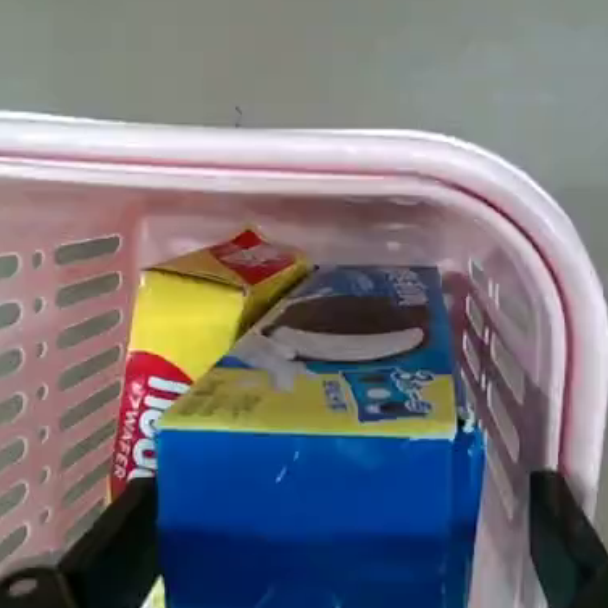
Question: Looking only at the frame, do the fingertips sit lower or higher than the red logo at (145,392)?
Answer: lower

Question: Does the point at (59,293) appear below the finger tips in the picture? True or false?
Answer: false

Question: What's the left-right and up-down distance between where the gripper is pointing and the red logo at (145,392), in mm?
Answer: left 72mm / up 4mm

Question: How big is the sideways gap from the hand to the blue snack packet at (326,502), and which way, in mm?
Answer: left 3mm

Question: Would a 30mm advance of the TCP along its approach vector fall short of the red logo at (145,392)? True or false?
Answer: true

